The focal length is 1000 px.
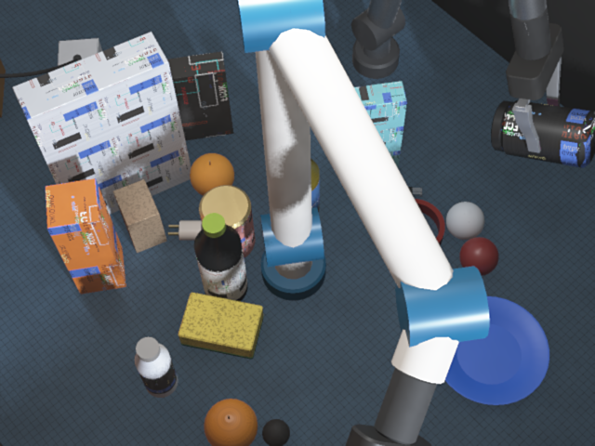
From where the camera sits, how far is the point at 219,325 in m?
1.407

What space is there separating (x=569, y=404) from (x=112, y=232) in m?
0.682

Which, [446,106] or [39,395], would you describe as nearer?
[39,395]

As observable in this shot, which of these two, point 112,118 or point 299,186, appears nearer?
point 299,186

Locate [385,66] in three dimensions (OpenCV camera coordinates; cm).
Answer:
(14.3, -25.4, 162.3)

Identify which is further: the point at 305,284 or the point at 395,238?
the point at 305,284

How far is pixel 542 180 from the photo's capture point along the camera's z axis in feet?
5.092

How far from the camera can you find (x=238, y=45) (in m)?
1.690

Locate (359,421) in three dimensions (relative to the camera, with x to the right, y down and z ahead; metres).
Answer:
(0.085, 0.273, 1.375)

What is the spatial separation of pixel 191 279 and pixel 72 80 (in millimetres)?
354

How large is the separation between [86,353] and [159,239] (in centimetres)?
20.0

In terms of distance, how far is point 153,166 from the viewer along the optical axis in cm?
148.9

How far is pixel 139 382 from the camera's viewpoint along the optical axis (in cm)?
140.8

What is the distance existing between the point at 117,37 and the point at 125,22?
0.034 m

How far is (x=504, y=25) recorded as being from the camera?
1610 mm

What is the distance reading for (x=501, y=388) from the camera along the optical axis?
1.384 meters

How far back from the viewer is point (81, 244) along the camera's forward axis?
1346mm
